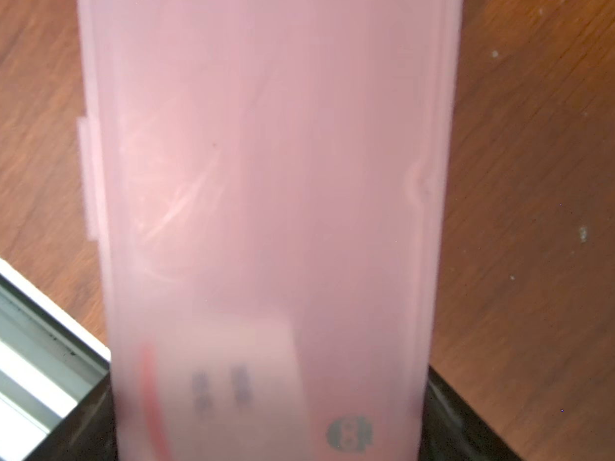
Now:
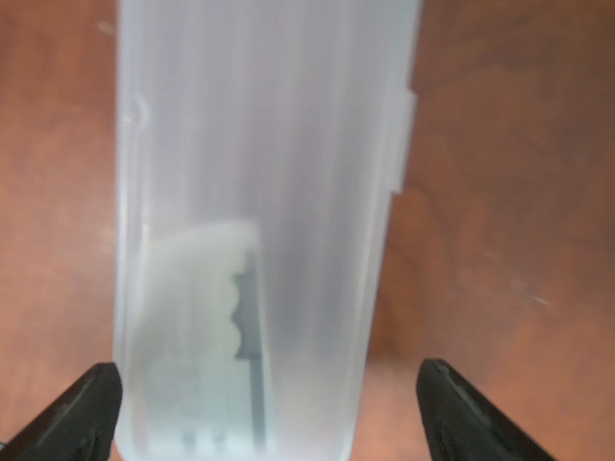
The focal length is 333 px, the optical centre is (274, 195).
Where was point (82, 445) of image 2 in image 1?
on the gripper
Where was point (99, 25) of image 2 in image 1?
out of view
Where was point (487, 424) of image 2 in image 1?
on the gripper
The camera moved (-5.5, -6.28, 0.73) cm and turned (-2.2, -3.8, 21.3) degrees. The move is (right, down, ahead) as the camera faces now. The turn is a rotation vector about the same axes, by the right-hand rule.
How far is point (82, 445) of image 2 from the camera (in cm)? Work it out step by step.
Same point in image 1: it moves with the camera, so can't triangulate
Depth ~ 8.0 cm
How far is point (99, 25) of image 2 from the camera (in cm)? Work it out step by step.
Same point in image 1: out of view, so can't triangulate
Depth ~ 9.8 cm
